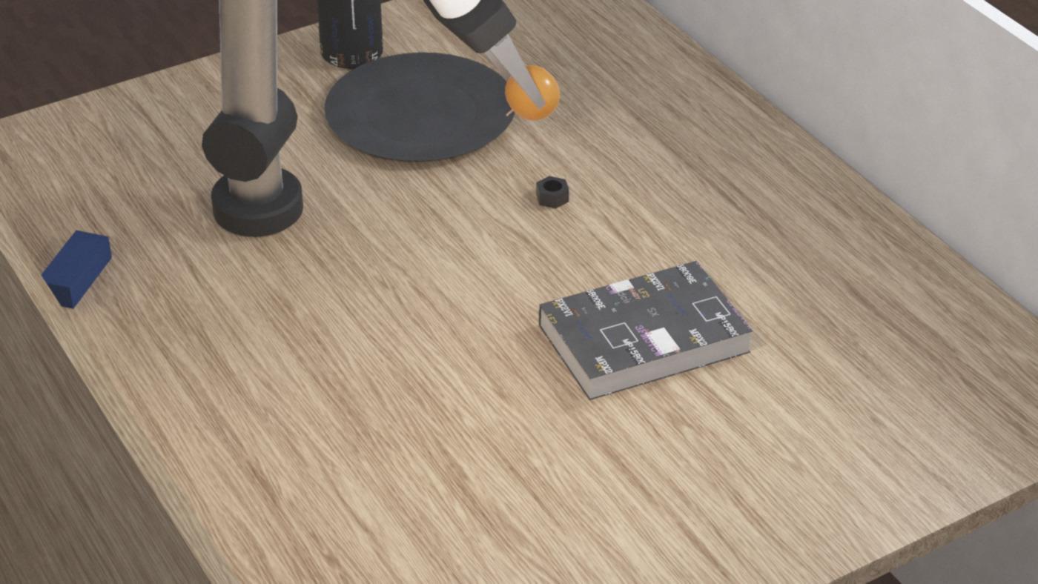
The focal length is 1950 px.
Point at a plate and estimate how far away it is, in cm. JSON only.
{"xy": [419, 106], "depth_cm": 266.1}
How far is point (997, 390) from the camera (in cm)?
223.0
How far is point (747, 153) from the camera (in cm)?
258.5
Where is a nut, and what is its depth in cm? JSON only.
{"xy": [552, 192], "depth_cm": 248.4}
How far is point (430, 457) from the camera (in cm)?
214.3
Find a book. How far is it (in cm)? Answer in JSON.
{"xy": [643, 329], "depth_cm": 225.9}
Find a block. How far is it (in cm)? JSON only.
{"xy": [77, 267], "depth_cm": 234.5}
